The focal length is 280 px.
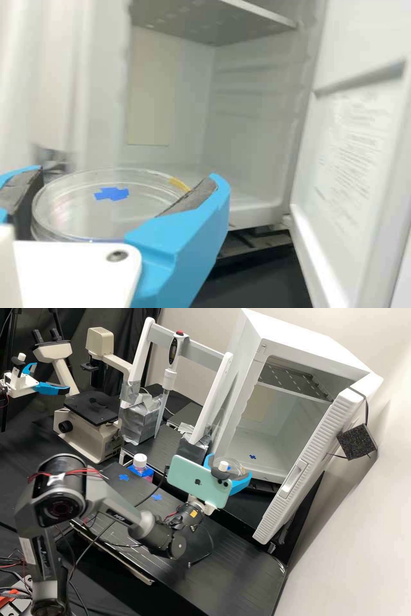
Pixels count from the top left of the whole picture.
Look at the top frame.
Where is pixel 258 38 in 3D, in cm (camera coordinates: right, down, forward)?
(9.0, -20.4, 49.5)

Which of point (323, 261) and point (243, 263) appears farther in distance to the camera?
point (243, 263)

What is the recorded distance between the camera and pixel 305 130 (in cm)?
41.2

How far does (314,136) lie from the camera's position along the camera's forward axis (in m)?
0.363

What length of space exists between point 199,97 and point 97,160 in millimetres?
378

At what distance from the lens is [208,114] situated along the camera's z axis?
647 mm

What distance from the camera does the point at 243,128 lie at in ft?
1.785

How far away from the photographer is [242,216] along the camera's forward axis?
0.418 meters

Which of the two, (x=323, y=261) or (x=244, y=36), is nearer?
(x=323, y=261)

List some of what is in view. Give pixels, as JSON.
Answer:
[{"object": "petri dish", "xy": [128, 214]}]

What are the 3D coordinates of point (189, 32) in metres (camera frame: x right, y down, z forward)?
(-0.033, -0.222, 0.512)

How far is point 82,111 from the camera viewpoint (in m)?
0.276

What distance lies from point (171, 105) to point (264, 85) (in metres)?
0.215

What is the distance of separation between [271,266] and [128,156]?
0.367 m

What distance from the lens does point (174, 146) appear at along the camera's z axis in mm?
637

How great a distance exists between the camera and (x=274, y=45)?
46.4cm

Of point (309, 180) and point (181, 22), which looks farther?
point (181, 22)

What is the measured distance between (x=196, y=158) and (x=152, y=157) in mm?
107
